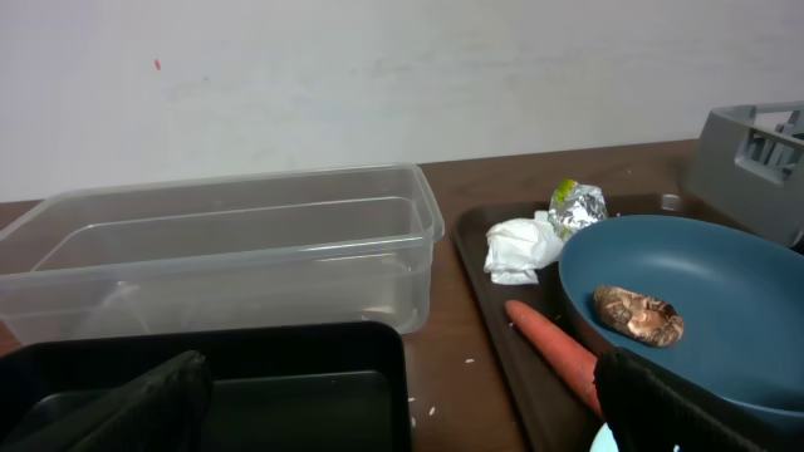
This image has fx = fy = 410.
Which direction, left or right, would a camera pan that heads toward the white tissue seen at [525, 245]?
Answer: right
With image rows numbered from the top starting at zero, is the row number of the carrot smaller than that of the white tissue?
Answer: no
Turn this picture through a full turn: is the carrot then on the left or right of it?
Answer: right
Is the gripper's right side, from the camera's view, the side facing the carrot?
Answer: yes
